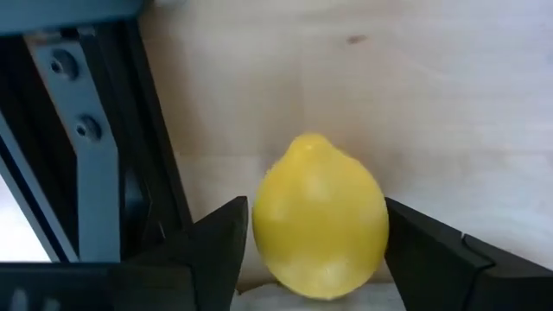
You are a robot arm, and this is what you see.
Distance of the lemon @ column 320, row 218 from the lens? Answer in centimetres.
8.1
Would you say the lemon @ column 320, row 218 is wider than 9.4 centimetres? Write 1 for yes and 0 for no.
0
